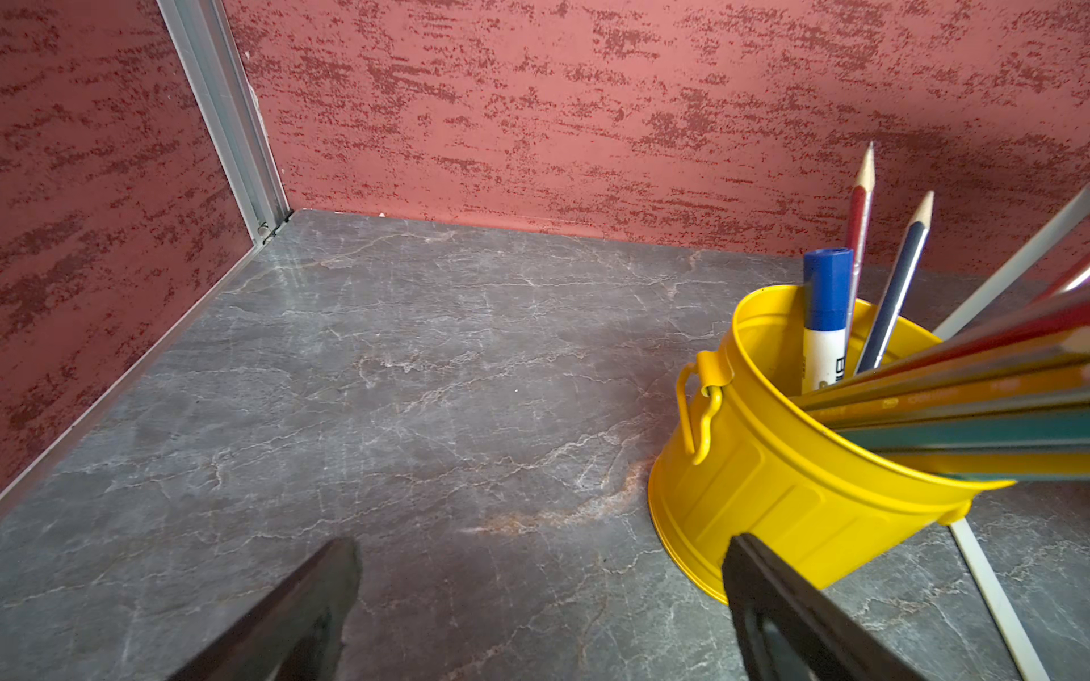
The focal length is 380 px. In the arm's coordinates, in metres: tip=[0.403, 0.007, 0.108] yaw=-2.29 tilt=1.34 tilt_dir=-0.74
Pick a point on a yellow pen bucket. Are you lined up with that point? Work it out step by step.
Yellow pen bucket: pixel (755, 469)
Where the gripper would land if it went straight down: (513, 661)
Offset right in the image ≈ 0.079 m
Offset up in the image ≈ 0.036 m
Image right, in the arm's axes = (cos(yaw), sin(yaw)) = (cos(-2.29), sin(-2.29)) = (-0.659, -0.752)
Image up, in the arm's axes = (-sin(yaw), cos(yaw)) = (0.752, -0.659)
Move = offset right · image right + offset up · image up = 0.079 · (-0.659, -0.752) + 0.036 · (0.752, -0.659) = (-0.025, -0.083) m
Goal = tip + move = (0.403, 0.007) + (-0.025, -0.083) = (0.378, -0.076) m
Length of the move = √((-0.025)² + (-0.083)²) = 0.087 m
Lined up (within 0.02 m)? 0.087 ≥ 0.02, so no
